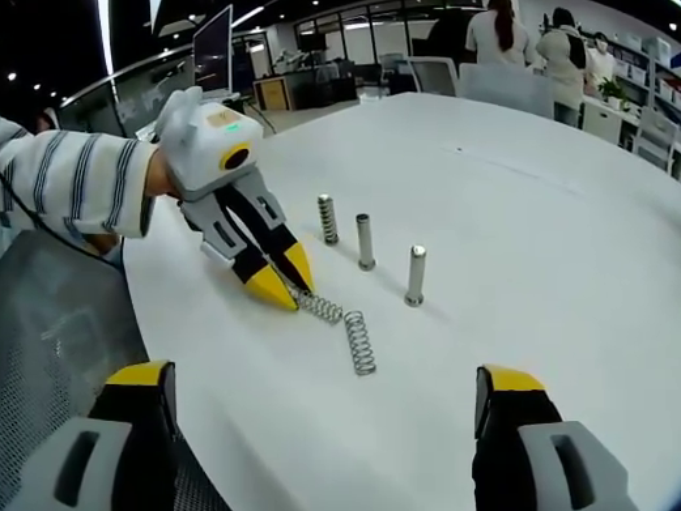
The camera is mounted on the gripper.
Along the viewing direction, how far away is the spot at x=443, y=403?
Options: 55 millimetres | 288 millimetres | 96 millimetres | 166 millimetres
166 millimetres

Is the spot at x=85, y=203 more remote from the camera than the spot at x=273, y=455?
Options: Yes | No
Yes

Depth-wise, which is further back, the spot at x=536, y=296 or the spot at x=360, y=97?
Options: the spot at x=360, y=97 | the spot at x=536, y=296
the spot at x=360, y=97

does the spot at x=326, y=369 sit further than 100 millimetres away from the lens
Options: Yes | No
Yes

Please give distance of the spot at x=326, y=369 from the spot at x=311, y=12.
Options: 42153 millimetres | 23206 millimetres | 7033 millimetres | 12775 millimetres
7033 millimetres

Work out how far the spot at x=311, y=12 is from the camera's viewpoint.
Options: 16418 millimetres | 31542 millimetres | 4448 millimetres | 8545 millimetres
4448 millimetres

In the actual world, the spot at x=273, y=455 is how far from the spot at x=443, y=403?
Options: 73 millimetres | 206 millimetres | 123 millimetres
123 millimetres

